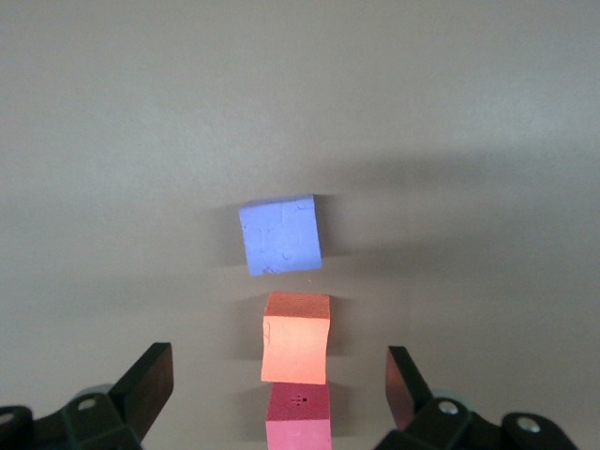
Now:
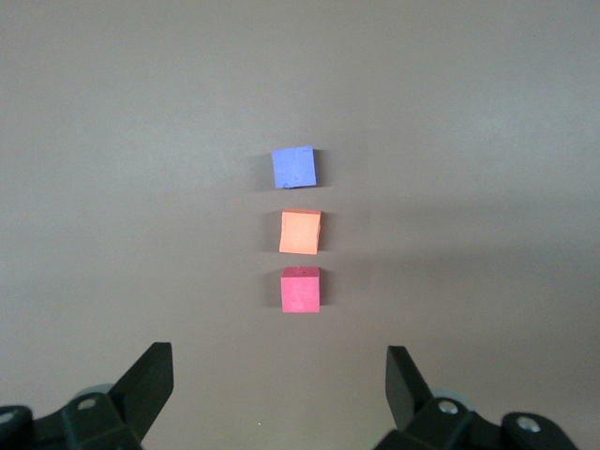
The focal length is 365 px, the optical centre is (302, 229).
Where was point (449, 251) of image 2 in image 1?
[540, 353]
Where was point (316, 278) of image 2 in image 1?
[326, 421]
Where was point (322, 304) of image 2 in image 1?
[336, 437]
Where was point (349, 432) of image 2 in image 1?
out of view
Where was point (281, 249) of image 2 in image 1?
[265, 377]
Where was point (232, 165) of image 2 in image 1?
[176, 224]
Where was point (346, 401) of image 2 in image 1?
out of view
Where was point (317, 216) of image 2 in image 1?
[324, 320]
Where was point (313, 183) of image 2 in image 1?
[316, 262]
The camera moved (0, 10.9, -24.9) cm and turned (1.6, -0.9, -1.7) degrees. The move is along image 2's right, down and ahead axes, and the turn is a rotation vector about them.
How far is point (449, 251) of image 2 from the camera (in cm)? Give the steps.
Same point in image 1: (540, 353)
Lens distortion: small
With the camera's turn undone = (540, 353) rotated by (-1.6, 0.9, 1.7) degrees = (547, 373)
Disparity in y = 373 − 251 = 122 px
Pixels from centre = 373 − 229 = 144 px
Depth = (focal length × move down − pixels from centre × move ahead) ÷ disparity = (365 × 10.9 − 144 × (-24.9)) ÷ 122 = (3978.5 − (-3585.6)) ÷ 122 = 7564.1 ÷ 122 = 62.0 cm
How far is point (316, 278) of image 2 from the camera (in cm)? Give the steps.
Same point in image 1: (326, 421)
Lens distortion: small
With the camera's turn undone = (326, 421) rotated by (-1.6, 0.9, 1.7) degrees = (326, 435)
Disparity in y = 435 − 278 = 157 px
Pixels from centre = 435 − 229 = 206 px
Depth = (focal length × move down − pixels from centre × move ahead) ÷ disparity = (365 × 10.9 − 206 × (-24.9)) ÷ 157 = (3978.5 − (-5129.4)) ÷ 157 = 9107.9 ÷ 157 = 58.0 cm
